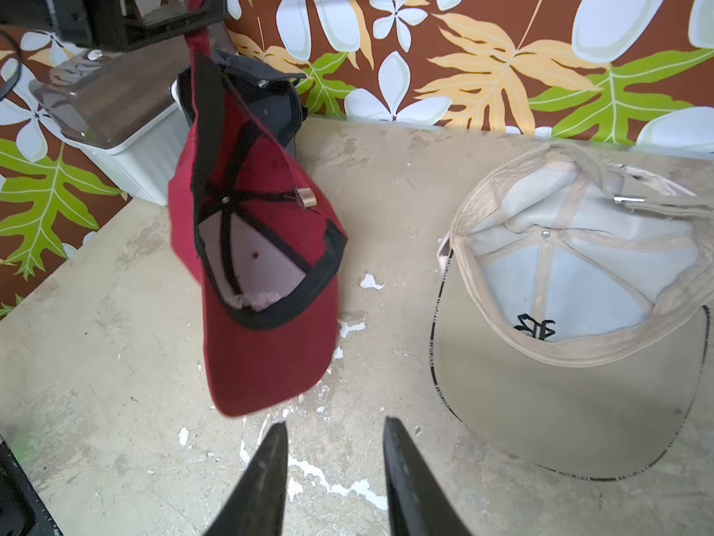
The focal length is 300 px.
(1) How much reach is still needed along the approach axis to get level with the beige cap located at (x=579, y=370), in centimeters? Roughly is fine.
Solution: About 12 cm along the axis.
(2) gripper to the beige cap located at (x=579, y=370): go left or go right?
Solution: The answer is right.
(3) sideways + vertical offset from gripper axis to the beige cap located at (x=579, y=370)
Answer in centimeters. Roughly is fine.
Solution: Move 20 cm right and 9 cm down.
